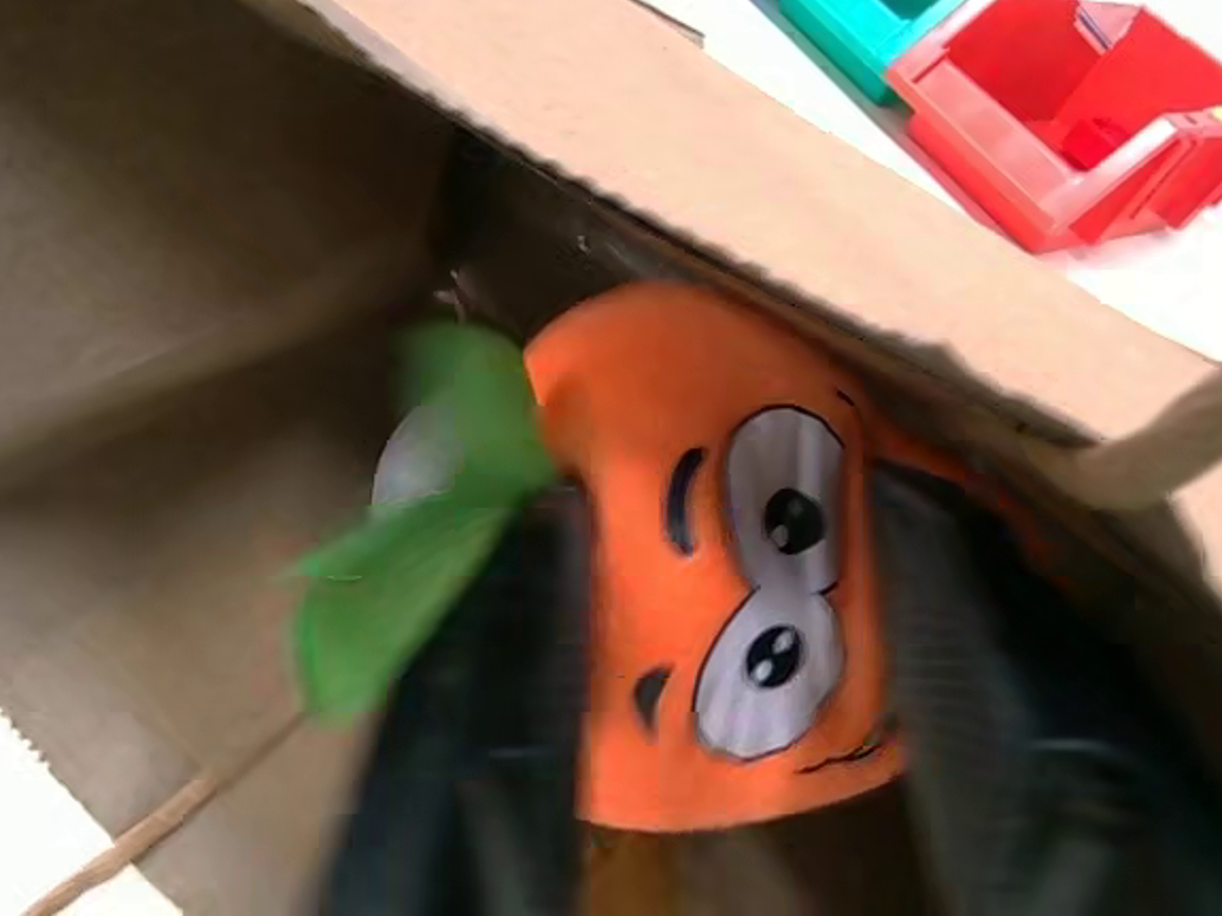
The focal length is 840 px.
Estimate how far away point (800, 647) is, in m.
0.10
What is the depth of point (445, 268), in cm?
19.5
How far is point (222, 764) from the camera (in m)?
0.15
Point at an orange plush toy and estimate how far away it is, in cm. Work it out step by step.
Pixel: (723, 555)
Edge pixels: (726, 303), (788, 814)
Size in pixels = √((788 − 726)² + (814 − 303)²) = 515 px
Actual size ≈ 6.3 cm
Depth = focal length × actual size / size in pixels = 840 × 6.3 / 515 = 10.3 cm
